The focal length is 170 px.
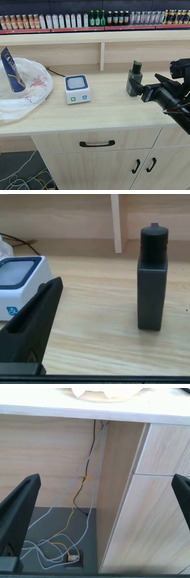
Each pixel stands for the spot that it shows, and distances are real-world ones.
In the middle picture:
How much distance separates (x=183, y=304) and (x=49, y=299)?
0.25 m

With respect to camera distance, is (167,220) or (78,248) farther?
(78,248)

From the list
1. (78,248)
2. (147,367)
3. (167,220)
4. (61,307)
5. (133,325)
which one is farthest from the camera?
(78,248)

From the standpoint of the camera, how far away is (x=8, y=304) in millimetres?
292

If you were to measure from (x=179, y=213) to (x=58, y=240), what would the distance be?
0.40m

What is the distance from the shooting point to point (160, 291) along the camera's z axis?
0.20 m

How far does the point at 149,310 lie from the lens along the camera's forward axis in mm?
224

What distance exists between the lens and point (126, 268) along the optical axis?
40.1cm

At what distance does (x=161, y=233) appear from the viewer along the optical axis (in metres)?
0.18

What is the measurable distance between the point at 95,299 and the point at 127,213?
298 mm

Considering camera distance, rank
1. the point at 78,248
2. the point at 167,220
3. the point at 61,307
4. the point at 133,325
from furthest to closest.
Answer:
the point at 78,248, the point at 167,220, the point at 61,307, the point at 133,325

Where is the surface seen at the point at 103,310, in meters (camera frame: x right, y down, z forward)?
(0.016, 0.039, 0.303)

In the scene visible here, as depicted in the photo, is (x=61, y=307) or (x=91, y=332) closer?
(x=91, y=332)

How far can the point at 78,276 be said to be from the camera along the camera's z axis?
40.7 centimetres

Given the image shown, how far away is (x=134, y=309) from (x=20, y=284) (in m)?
0.19

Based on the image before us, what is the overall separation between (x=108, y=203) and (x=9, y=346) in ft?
1.67

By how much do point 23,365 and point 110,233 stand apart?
0.54 m

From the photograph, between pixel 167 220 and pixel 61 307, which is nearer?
pixel 61 307

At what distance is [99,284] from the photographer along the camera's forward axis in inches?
14.45

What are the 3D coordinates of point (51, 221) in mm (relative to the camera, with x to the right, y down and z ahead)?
(-144, -230, 616)

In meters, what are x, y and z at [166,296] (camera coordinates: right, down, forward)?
(0.130, 0.013, 0.301)

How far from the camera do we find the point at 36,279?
32.0 cm

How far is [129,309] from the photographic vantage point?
11.54 inches
